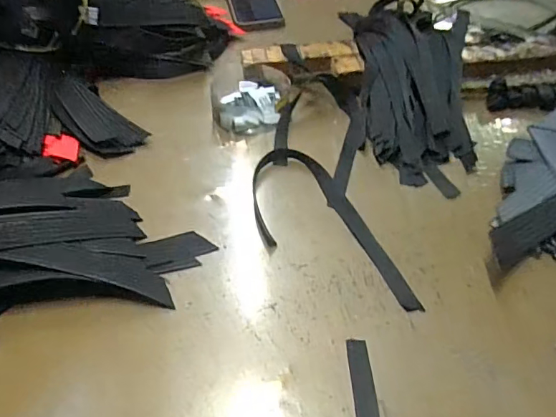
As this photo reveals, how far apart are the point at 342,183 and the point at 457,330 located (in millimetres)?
190

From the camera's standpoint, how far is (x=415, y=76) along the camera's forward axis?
1.893 ft

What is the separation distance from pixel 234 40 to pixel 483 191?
1.427 ft

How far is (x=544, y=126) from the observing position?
0.56 metres

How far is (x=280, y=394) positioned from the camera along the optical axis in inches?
14.13

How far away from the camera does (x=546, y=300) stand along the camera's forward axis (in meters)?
0.42

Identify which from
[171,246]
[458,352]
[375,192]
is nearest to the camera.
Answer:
[458,352]

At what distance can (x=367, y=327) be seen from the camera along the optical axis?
39.3cm

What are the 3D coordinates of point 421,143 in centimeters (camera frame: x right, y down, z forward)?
(16.4, -7.4, 53.6)

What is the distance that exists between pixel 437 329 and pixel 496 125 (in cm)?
29.2

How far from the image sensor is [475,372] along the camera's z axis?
374 millimetres

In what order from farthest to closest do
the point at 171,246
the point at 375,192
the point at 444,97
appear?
the point at 444,97
the point at 375,192
the point at 171,246

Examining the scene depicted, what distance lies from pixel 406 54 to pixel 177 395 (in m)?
0.48

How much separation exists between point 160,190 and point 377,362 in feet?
0.93

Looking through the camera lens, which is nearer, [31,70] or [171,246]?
[171,246]

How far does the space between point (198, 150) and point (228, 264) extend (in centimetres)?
17.3

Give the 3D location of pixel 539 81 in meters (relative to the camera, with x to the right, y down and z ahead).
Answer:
(0.336, -0.164, 0.613)

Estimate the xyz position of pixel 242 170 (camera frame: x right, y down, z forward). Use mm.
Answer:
(-41, -43, 518)

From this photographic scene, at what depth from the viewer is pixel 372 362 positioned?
14.67 inches

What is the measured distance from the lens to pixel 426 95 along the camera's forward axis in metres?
0.57

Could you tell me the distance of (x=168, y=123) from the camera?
571mm

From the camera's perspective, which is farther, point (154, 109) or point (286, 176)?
point (154, 109)

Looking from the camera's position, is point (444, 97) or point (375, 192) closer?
point (375, 192)
